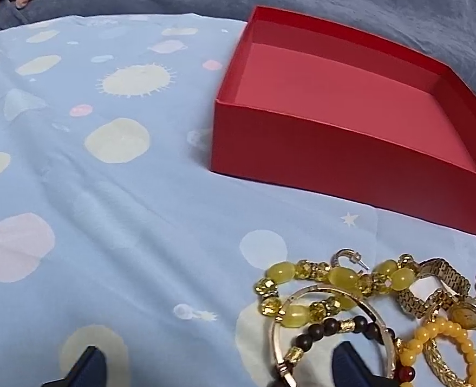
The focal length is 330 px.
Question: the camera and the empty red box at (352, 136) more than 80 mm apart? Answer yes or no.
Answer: yes

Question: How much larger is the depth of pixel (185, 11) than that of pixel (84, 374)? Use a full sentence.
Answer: Subtracting the depth of pixel (84, 374) from that of pixel (185, 11) gives 682 mm.

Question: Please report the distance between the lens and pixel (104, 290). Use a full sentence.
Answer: From the lens, pixel (104, 290) is about 136 mm away.

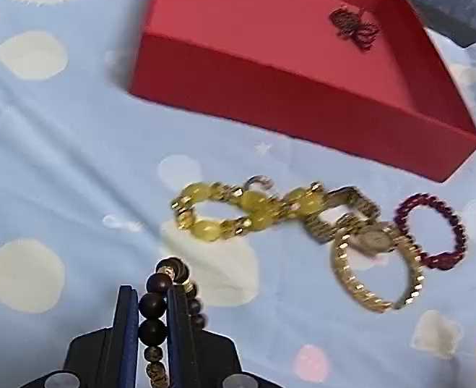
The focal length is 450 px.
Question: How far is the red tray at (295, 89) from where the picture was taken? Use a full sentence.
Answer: The red tray at (295, 89) has a depth from the camera of 247 mm.

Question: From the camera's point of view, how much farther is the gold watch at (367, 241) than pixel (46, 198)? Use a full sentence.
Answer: Relative to pixel (46, 198), the gold watch at (367, 241) is further back by 51 mm.

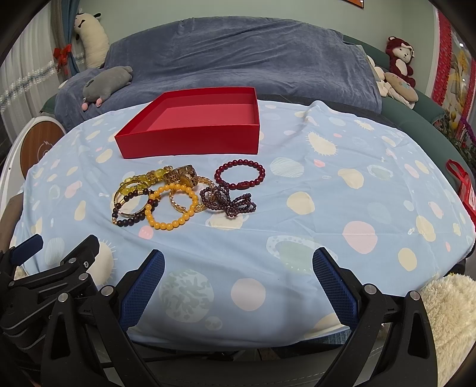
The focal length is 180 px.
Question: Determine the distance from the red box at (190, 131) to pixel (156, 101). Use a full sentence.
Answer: The real-world distance between the red box at (190, 131) and pixel (156, 101) is approximately 227 mm.

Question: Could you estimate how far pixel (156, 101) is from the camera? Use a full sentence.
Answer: Pixel (156, 101) lies at roughly 366 mm from the camera.

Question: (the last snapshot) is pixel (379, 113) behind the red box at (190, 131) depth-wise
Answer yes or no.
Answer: yes

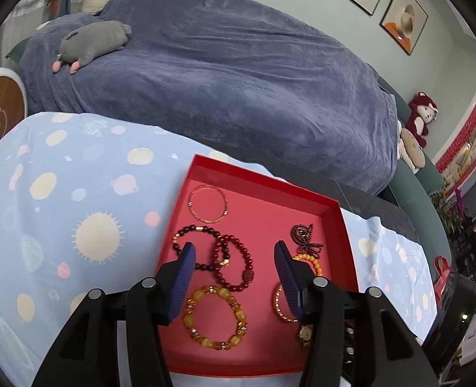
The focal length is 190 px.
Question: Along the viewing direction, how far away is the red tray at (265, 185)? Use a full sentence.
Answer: From the lens, the red tray at (265, 185) is about 275 mm away.

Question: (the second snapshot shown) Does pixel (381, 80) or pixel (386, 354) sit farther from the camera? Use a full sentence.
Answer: Of pixel (381, 80) and pixel (386, 354), the one farther from the camera is pixel (381, 80).

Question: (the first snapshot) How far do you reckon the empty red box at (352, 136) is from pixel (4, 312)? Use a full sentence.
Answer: As the crow flies, the empty red box at (352, 136) to pixel (4, 312) is 190 mm.

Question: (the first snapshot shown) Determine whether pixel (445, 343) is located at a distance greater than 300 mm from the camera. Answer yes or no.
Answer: no

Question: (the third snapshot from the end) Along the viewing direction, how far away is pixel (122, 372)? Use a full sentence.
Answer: Pixel (122, 372) appears at a camera distance of 79 mm.

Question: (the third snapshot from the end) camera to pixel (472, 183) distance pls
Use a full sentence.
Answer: Seen from the camera, pixel (472, 183) lies at a depth of 331 mm.

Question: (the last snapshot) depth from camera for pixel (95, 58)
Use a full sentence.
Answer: Pixel (95, 58) has a depth from the camera of 542 mm.

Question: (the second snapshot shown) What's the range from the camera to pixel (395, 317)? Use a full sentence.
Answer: From where the picture was taken, pixel (395, 317) is about 231 mm away.

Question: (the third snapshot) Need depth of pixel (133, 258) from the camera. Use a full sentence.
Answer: The z-distance from the camera to pixel (133, 258) is 163 mm.

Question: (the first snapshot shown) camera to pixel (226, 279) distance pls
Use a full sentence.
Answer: From the lens, pixel (226, 279) is about 148 mm away.

